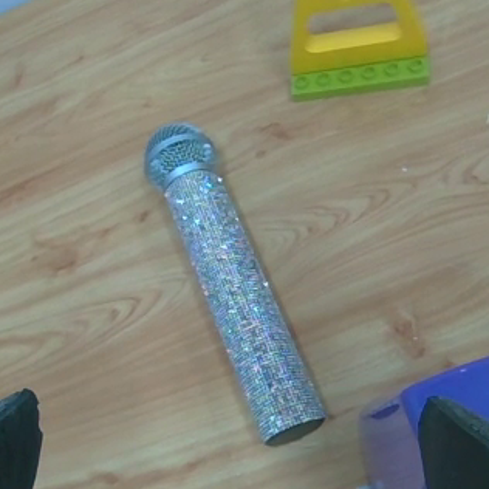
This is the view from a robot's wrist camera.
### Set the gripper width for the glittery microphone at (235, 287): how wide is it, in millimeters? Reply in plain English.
Width-wise, the glittery microphone at (235, 287) comes in at 40 mm.

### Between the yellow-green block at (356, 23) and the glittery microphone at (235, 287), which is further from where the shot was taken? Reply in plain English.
In this photo, of the glittery microphone at (235, 287) and the yellow-green block at (356, 23), the more distant one is the yellow-green block.

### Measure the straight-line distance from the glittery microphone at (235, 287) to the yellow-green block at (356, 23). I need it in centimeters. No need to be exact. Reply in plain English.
The vector from the glittery microphone at (235, 287) to the yellow-green block at (356, 23) has a length of 23 cm.

